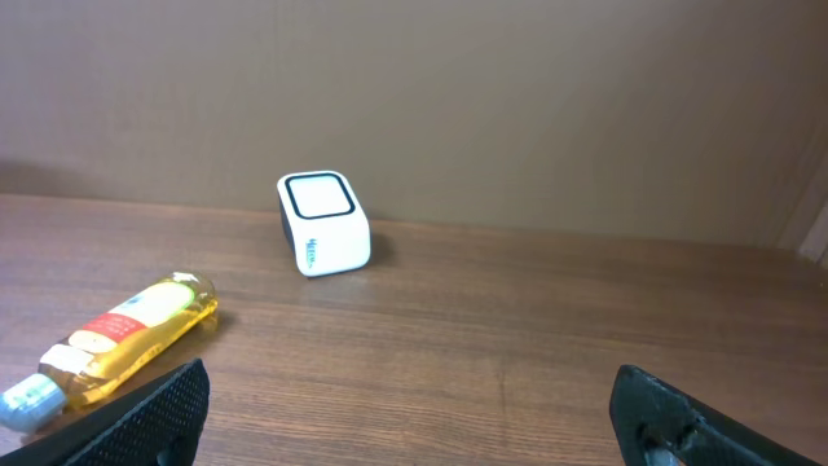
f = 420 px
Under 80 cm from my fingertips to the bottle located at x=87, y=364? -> yes
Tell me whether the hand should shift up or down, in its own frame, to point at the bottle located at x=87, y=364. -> down
